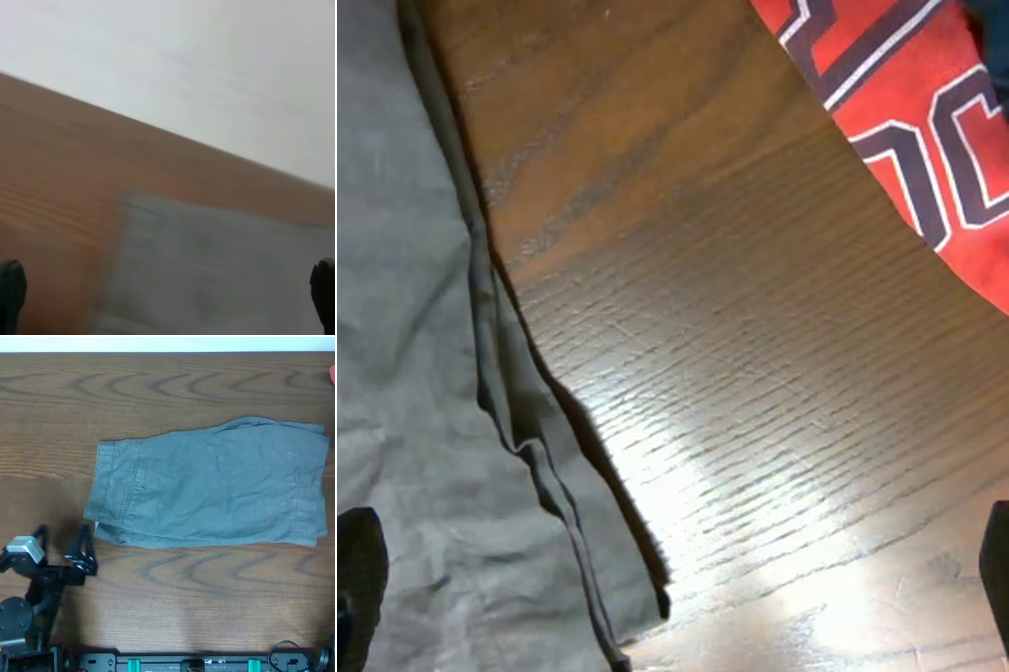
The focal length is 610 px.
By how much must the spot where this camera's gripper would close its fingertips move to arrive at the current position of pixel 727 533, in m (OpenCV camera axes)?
(0.022, 0.045, 0.150)

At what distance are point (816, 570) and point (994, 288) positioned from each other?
0.13 metres

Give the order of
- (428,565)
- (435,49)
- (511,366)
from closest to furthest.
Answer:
(435,49)
(511,366)
(428,565)

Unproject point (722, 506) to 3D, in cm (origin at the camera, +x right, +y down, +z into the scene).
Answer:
(2.0, 6.8, 24.1)

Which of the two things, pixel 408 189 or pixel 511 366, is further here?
pixel 511 366

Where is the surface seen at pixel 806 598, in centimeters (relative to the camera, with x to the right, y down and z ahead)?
(5.7, 11.1, 25.6)

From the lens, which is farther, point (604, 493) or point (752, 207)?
point (604, 493)

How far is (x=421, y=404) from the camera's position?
0.739 feet

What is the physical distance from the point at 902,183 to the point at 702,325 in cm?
8.1

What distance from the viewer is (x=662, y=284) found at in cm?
21.2

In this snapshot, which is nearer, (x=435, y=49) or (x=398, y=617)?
(x=435, y=49)

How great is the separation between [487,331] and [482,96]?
79 millimetres

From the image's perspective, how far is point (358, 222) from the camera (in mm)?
204

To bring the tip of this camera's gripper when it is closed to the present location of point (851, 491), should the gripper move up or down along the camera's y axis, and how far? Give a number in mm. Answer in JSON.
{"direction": "down", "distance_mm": 27}

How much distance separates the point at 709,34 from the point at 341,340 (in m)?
0.16

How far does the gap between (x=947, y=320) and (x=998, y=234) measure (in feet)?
0.12

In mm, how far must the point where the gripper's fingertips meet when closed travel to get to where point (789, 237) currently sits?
137

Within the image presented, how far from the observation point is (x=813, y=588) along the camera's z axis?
25.5 cm

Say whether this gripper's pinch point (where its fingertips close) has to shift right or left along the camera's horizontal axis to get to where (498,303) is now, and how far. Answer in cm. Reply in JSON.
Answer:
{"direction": "left", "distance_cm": 6.2}

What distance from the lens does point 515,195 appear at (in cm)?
20.2

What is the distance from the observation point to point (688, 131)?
0.20 metres

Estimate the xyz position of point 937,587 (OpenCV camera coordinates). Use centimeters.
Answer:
(11.2, 10.7, 25.5)

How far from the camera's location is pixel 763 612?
0.847 ft

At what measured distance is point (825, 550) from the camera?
24.8 cm

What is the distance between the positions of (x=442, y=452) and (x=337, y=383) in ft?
0.15

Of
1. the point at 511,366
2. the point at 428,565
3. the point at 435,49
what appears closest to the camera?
the point at 435,49

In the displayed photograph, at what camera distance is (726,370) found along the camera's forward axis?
8.76 inches
